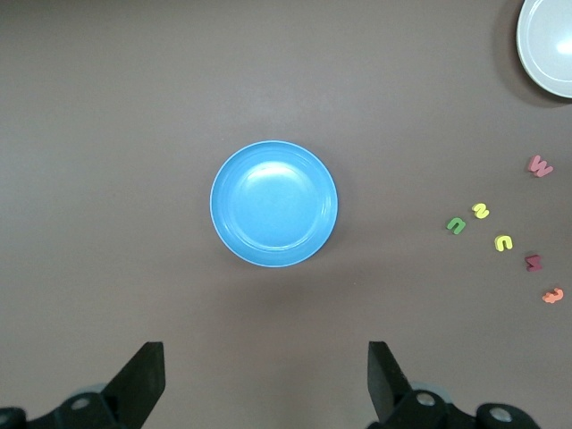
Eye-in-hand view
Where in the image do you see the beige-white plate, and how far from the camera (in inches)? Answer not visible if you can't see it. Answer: 547,50, 20.1 inches
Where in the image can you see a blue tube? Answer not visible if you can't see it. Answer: not visible
